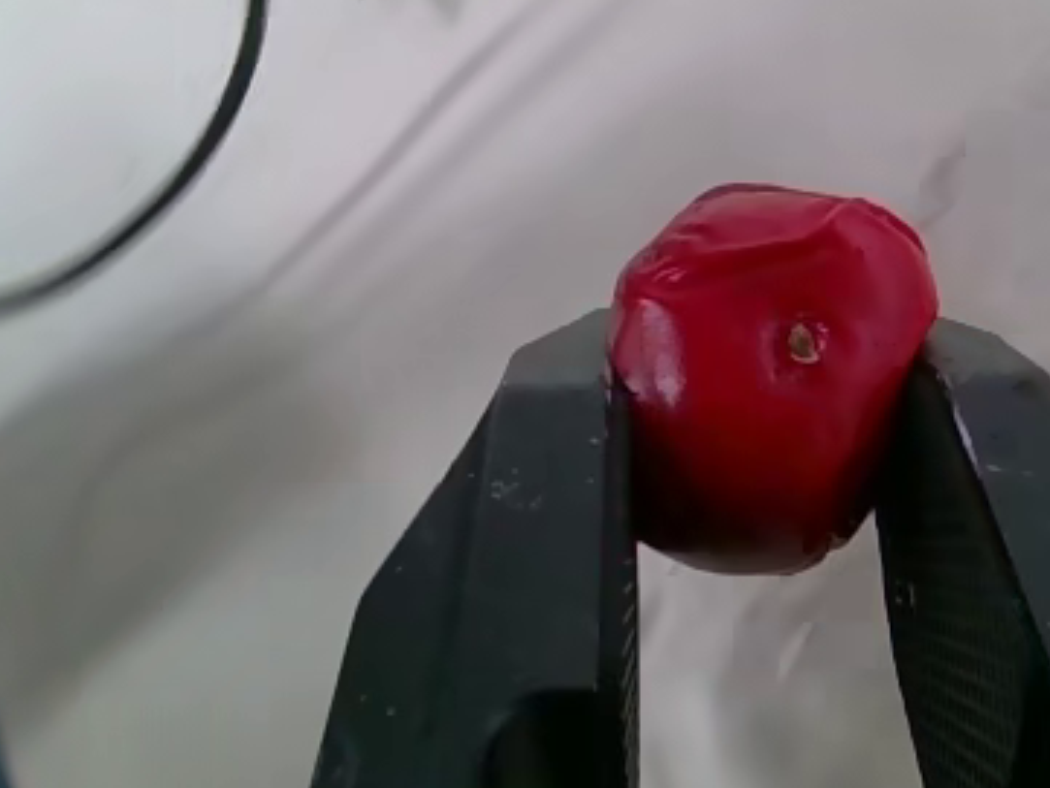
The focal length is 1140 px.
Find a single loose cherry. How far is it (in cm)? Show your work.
Position in the image: (772, 370)
Endpoints: (739, 571), (791, 191)
Span in the image = √((791 - 739)² + (571 - 191)²) = 384 px
Physical span ≈ 2.8 cm
Distance = focal length × physical span / span in the image = 1140 × 2.8 / 384 = 8.3 cm
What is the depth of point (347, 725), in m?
0.060
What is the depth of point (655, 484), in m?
0.080
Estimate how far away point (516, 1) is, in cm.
32.3
